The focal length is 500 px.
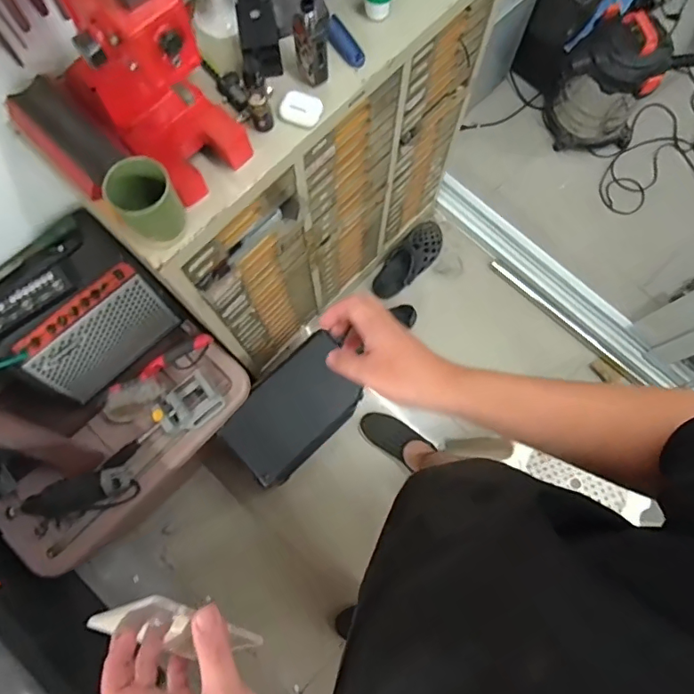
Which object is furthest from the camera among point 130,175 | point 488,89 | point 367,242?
point 488,89

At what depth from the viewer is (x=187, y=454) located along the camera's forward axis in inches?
44.14

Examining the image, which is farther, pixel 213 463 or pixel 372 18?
pixel 213 463

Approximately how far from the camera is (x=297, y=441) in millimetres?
1236

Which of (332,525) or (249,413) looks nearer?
(249,413)

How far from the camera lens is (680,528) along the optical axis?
0.758ft

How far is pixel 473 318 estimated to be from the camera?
5.237ft

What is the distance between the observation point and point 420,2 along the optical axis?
0.799 m

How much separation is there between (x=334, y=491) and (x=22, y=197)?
3.398ft

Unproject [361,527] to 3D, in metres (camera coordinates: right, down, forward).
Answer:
(0.042, 0.520, 1.433)

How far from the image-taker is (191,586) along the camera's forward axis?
1444mm

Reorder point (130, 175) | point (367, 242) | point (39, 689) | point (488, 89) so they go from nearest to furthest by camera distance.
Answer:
point (130, 175) < point (39, 689) < point (367, 242) < point (488, 89)

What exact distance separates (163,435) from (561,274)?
48.55 inches

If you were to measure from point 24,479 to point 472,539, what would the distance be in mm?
1047

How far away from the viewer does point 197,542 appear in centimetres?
146.2

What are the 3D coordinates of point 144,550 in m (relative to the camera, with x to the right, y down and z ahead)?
(-0.571, 0.575, 1.412)

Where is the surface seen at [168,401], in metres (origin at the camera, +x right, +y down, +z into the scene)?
(-0.396, 0.122, 1.113)

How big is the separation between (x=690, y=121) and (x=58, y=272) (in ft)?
7.038

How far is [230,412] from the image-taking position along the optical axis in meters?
1.148

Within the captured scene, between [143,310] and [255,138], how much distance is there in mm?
489

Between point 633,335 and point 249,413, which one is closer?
point 249,413

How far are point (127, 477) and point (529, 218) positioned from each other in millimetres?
1563

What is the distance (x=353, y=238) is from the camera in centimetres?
125.6
